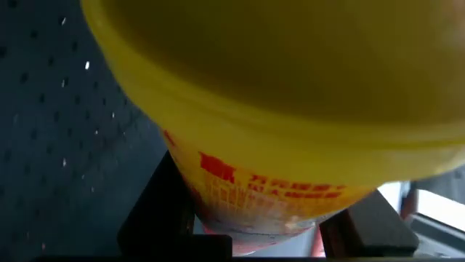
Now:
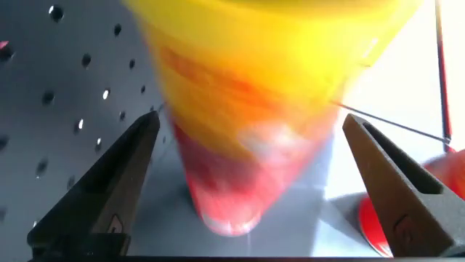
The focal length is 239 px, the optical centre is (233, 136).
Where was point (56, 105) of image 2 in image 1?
[98, 89]
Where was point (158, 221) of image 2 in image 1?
[139, 168]
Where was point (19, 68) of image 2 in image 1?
[89, 73]
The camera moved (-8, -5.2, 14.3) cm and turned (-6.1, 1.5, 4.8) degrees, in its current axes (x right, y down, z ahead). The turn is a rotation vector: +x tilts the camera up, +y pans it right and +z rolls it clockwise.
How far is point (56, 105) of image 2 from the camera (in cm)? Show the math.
Match in image 1: (98, 89)
Lens distortion: small
Corrected for the turn = (98, 89) rotated by (6.1, -1.5, -4.8) degrees = (81, 73)
Disparity in y = 73 - 105 = -32 px
Pixels from centre = 73 - 136 = -63 px
Depth = (focal length * move down - pixels from centre * move ahead) / disparity = (239 * (-5.2) - (-63) * 14.3) / (-32) = (-1242.8 - (-900.9)) / (-32) = -341.9 / (-32) = 10.7 cm
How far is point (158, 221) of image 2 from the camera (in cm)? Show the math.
Match in image 1: (139, 168)
Lens distortion: small
Corrected for the turn = (139, 168) rotated by (6.1, -1.5, -4.8) degrees = (135, 151)
Disparity in y = 151 - 221 = -70 px
Pixels from centre = 151 - 136 = 15 px
Depth = (focal length * move down - pixels from centre * move ahead) / disparity = (239 * (-5.2) - 15 * 14.3) / (-70) = (-1242.8 - 214.5) / (-70) = -1457.3 / (-70) = 20.8 cm
